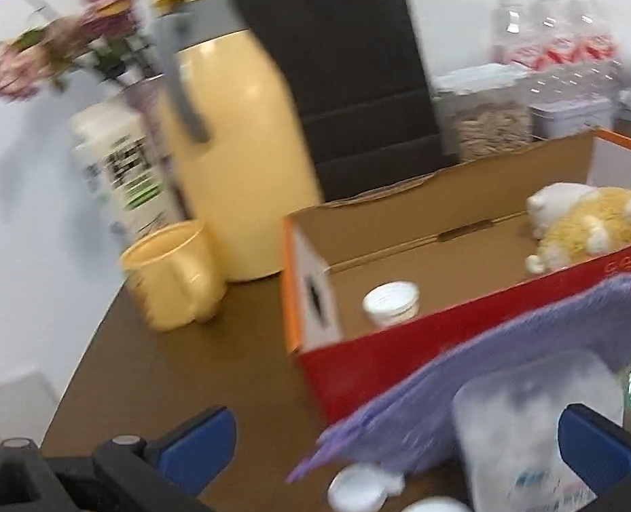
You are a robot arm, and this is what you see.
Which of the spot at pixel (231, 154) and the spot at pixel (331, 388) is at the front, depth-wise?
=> The spot at pixel (331, 388) is closest.
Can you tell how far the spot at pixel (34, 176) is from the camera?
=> Its depth is about 743 millimeters.
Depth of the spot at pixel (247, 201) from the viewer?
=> It's roughly 504 millimeters from the lens.
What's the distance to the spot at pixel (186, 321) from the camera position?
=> The spot at pixel (186, 321) sits about 498 millimeters away.
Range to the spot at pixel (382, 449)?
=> Depth: 208 millimeters.
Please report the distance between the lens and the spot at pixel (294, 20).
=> That's 578 millimeters.
